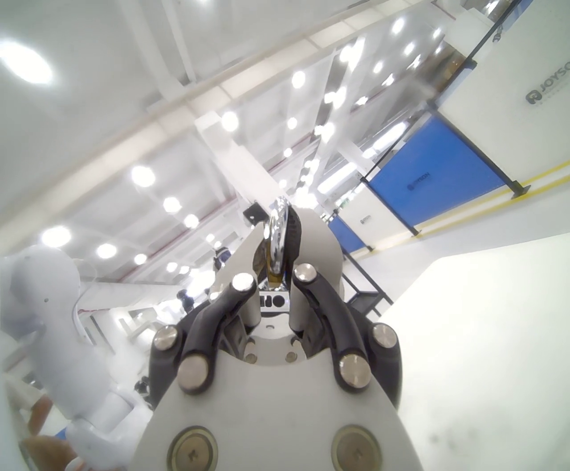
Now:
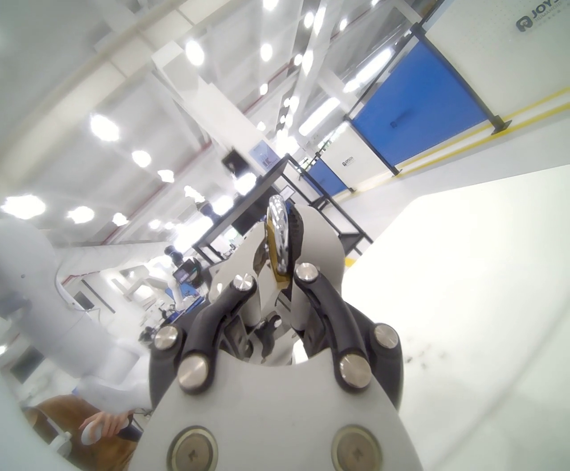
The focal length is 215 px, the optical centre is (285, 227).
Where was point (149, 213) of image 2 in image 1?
[168, 255]
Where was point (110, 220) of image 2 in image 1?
[131, 258]
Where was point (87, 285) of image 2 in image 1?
[94, 322]
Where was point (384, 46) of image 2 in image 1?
[399, 120]
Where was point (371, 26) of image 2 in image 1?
[386, 103]
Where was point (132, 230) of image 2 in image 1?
[148, 271]
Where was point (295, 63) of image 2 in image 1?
[316, 133]
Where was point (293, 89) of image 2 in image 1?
[314, 153]
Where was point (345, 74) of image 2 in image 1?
[362, 142]
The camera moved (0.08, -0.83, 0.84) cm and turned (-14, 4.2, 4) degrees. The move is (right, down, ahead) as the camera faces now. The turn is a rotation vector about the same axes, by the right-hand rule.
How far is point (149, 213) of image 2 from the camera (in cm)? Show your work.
Match in image 1: (168, 255)
Lens distortion: small
Without the rotation = (168, 255) rotated by (14, -4.2, -4) degrees = (148, 211)
Shift in y = 211 - 213 = -2 px, too small to triangulate
Estimated depth ≈ 460.7 cm
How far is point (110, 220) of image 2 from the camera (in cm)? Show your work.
Match in image 1: (131, 258)
Lens distortion: too large to triangulate
Estimated depth ≈ 400.9 cm
